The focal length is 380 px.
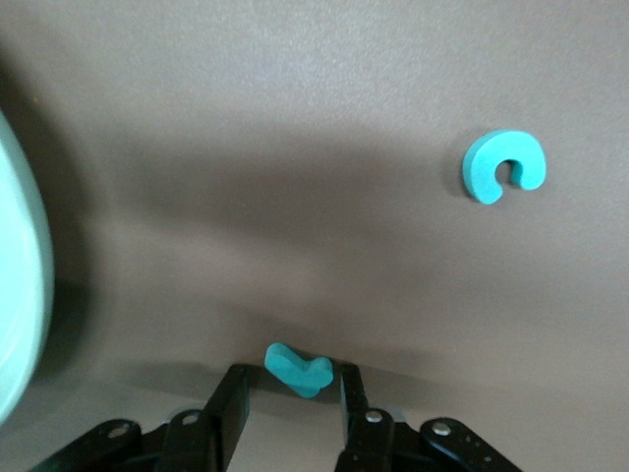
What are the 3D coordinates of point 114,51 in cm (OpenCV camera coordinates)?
(-6.3, -5.8, 11.7)

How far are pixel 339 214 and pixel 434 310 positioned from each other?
5.3 centimetres

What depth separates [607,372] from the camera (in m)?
0.156

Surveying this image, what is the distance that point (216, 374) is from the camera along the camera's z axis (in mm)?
154

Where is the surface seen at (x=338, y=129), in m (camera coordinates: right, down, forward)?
(0.007, -0.036, 0.125)

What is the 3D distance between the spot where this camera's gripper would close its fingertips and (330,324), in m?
0.038

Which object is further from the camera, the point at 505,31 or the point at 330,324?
the point at 330,324

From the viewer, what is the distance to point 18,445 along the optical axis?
0.163m

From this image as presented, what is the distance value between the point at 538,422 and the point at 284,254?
133 millimetres

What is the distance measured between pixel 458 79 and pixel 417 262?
0.206 ft

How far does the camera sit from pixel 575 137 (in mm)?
126

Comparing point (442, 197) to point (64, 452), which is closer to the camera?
point (64, 452)

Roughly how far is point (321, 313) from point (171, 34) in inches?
4.18

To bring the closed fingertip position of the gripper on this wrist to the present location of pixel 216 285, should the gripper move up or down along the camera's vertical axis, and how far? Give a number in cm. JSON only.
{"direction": "up", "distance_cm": 4.5}

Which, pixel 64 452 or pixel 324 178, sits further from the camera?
pixel 324 178

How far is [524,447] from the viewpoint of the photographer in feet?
0.550

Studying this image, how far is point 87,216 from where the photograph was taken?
0.432ft

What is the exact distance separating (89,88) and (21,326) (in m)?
0.077

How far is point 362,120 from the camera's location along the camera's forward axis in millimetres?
124

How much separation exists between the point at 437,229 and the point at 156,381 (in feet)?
0.413

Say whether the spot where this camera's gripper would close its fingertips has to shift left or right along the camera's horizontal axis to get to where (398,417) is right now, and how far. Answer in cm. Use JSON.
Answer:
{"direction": "right", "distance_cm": 4.4}

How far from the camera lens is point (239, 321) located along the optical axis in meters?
0.146

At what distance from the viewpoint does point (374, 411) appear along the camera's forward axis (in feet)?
0.384

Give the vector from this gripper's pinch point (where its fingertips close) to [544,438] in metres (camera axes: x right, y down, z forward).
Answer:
(0.110, 0.025, 0.002)

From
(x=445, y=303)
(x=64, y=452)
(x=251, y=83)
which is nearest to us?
(x=64, y=452)

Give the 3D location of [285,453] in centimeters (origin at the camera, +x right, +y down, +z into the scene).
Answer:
(-1.4, 9.4, 16.7)

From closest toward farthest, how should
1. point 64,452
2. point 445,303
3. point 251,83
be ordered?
point 64,452, point 251,83, point 445,303
